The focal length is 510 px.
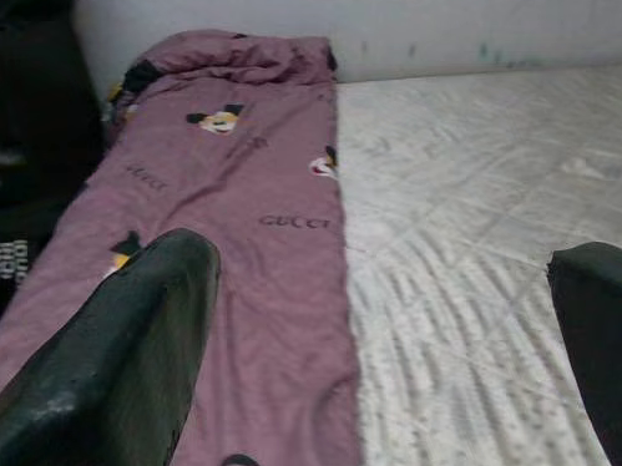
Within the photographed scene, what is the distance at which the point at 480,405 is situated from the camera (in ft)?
1.563

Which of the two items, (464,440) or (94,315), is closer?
(94,315)

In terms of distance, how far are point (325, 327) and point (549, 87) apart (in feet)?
3.133

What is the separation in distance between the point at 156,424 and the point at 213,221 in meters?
0.698

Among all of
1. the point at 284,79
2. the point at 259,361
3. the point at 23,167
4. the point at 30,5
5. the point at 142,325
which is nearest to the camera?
the point at 142,325

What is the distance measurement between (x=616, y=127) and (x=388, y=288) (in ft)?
2.205

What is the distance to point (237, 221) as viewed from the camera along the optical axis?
2.473 feet

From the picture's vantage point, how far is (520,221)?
2.386ft

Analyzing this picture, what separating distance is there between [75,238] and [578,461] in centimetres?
69.4

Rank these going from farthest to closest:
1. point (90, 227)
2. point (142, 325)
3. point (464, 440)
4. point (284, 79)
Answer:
point (284, 79) > point (90, 227) > point (464, 440) > point (142, 325)

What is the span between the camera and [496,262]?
653 mm

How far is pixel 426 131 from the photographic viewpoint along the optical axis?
3.336 ft

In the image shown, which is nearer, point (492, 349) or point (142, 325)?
point (142, 325)

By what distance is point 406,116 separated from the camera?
1.088 metres

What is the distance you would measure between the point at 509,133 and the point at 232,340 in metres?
0.707

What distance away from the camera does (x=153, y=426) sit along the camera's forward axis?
0.234 ft

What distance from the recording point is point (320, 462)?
41.4 cm

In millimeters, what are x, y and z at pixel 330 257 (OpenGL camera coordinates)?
(27, -32, -670)

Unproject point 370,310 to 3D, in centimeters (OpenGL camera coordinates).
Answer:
(7.1, -9.3, -60.0)

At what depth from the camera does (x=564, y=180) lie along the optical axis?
2.667ft

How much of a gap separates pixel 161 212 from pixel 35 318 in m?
0.231

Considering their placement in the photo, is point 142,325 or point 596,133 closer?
point 142,325

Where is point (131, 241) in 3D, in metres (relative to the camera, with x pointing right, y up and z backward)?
(-0.253, -0.012, -0.739)
